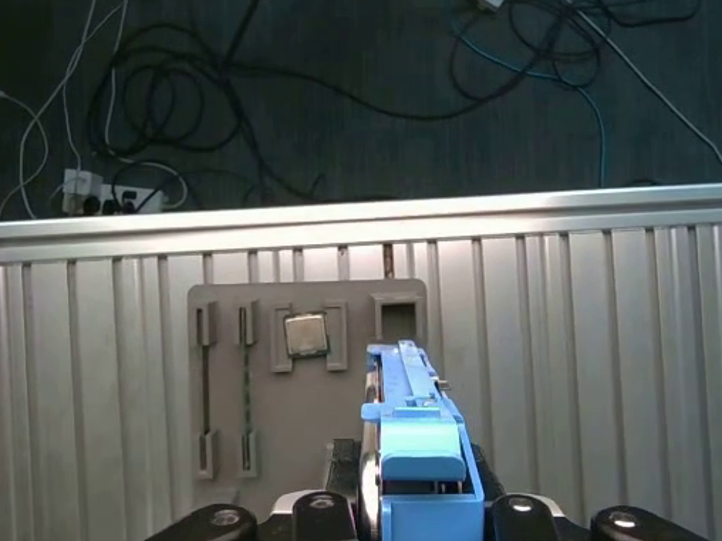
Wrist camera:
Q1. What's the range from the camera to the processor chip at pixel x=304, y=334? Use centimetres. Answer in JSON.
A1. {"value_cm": 48.0}

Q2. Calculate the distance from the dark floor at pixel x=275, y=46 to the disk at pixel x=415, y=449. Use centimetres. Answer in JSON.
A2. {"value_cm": 134.9}

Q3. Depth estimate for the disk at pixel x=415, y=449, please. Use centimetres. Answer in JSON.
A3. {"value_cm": 11.7}

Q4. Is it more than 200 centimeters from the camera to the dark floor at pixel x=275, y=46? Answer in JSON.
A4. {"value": false}

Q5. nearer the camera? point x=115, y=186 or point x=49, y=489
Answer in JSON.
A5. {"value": "point x=49, y=489"}

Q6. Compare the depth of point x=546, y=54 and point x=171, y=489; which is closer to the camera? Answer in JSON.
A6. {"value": "point x=171, y=489"}

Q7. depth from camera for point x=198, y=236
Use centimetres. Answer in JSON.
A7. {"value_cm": 49.8}

